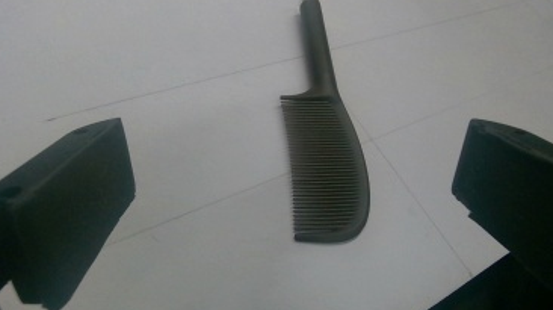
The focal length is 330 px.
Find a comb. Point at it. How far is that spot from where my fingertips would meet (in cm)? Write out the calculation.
Where the fingertips would meet: pixel (286, 146), depth: about 10.8 cm
Comb: pixel (331, 183), depth: about 21.4 cm
Ahead = object depth - fingertip depth = 21.4 - 10.8 = 10.6 cm
Right of the fingertips: about 3.4 cm
Down from the fingertips: about 2.0 cm
Straight-line distance = sqrt(ahead^2 + right^2 + down^2) = sqrt(10.6^2 + 3.4^2 + 2.0^2) = 11.3 cm
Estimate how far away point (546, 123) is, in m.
0.283
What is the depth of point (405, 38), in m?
0.311
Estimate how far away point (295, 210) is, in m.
0.201
